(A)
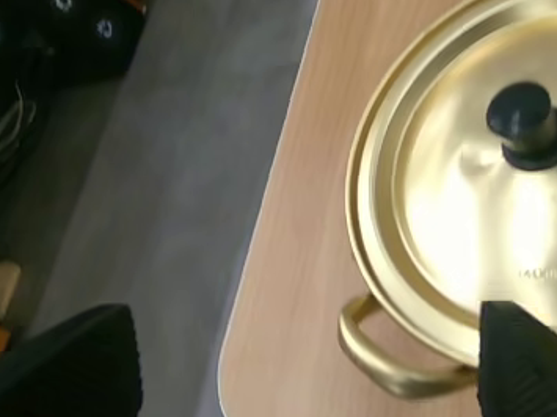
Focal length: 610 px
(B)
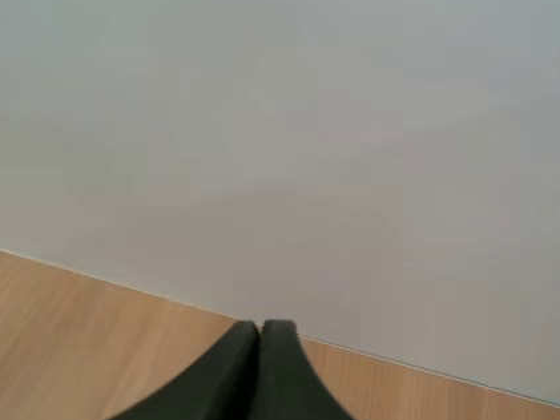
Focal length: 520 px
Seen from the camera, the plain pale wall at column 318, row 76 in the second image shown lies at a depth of 0.33 meters.
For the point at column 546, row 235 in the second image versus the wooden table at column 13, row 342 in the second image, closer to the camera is the point at column 546, row 235 in the second image.
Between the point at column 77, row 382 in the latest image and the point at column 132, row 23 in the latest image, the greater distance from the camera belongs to the point at column 77, row 382 in the latest image.
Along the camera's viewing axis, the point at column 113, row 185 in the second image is 0.46 meters out.
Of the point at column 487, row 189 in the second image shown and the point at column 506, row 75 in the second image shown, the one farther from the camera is the point at column 487, row 189 in the second image shown.
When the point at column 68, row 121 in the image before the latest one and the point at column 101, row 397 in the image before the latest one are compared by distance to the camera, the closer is the point at column 101, row 397 in the image before the latest one.
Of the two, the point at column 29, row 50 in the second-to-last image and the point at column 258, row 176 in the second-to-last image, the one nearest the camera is the point at column 258, row 176 in the second-to-last image.
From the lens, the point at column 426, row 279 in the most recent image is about 0.43 meters away.
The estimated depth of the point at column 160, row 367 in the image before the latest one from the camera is 1.57 meters.
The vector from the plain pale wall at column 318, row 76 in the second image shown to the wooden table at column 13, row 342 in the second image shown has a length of 0.42 meters.
